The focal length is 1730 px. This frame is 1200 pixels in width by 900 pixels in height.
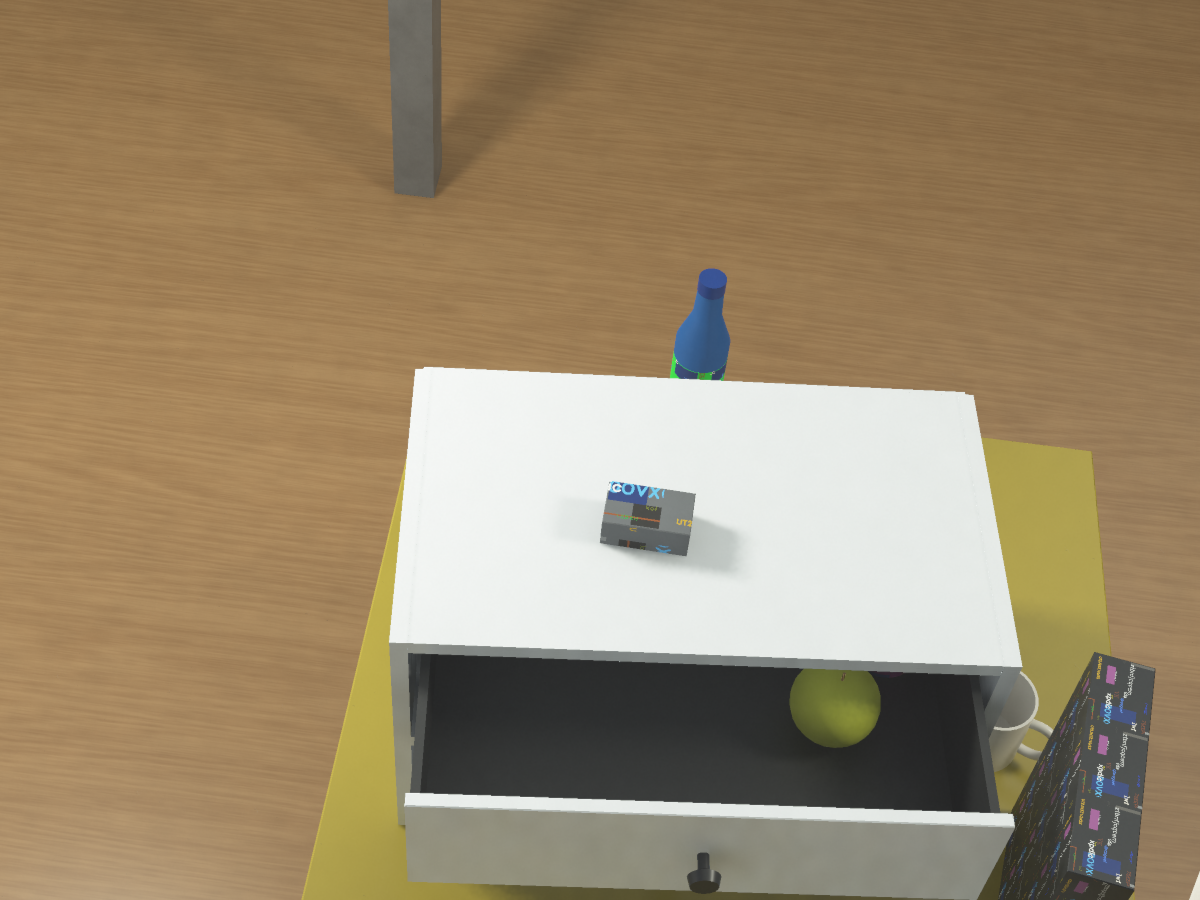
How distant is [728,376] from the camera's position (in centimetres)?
290.5

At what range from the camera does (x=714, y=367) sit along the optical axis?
6.216ft

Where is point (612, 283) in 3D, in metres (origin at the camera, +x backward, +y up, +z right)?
(-3.028, 0.292, 0.022)

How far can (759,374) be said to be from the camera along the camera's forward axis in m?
2.912

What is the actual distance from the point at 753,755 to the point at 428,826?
0.323m

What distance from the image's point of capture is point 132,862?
227.9 cm

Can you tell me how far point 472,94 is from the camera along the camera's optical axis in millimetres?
3332

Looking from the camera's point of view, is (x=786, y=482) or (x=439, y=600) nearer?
(x=439, y=600)

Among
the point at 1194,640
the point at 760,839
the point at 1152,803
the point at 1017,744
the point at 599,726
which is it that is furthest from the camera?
the point at 1194,640

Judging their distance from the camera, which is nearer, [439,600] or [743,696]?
[439,600]

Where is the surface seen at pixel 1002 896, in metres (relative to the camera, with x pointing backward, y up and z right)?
(-1.623, -0.419, 0.378)

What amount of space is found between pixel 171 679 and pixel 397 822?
0.907 metres

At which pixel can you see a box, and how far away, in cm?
[1085,793], 139.5 cm

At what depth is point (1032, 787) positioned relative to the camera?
1617 millimetres

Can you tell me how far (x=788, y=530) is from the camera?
4.960 ft

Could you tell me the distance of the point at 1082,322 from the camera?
3.043 m

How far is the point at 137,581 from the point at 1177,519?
5.342 feet

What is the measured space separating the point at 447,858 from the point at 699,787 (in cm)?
23.9
